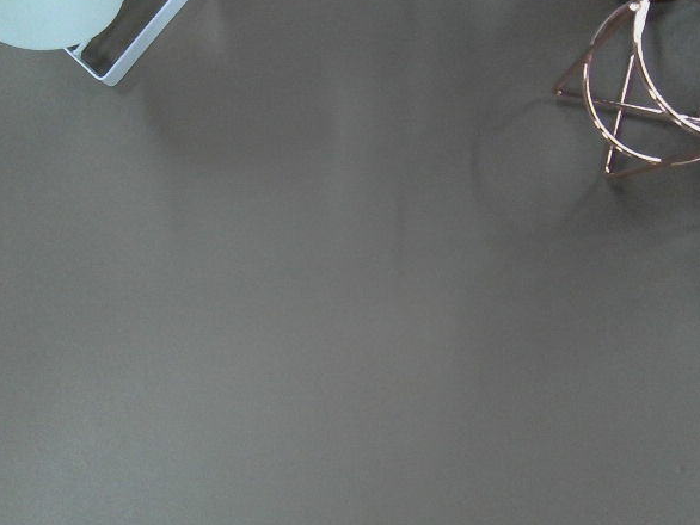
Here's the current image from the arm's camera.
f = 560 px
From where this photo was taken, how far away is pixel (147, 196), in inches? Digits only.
14
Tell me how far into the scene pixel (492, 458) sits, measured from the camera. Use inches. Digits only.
14
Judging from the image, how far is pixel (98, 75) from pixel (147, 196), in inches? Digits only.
3
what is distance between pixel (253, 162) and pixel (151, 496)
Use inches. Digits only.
9
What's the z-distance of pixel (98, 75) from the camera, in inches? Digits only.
14
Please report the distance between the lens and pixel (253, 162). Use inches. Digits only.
14
